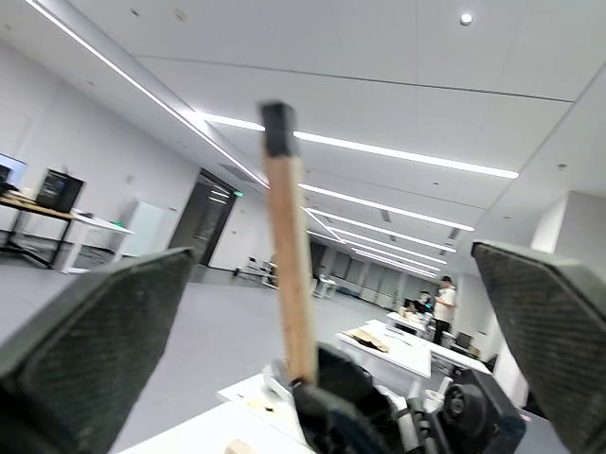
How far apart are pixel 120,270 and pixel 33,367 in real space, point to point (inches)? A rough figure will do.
1 in
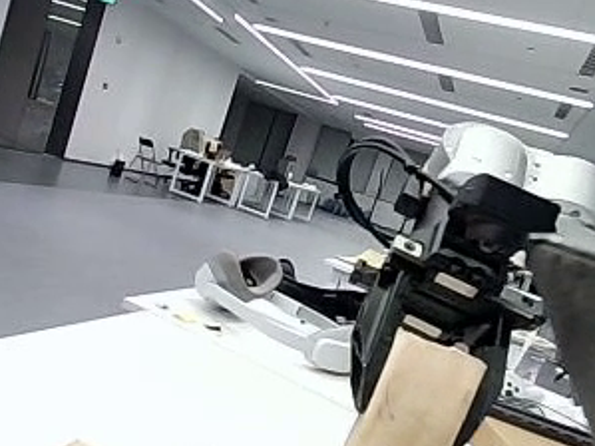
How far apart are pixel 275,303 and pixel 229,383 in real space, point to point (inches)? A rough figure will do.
13 in
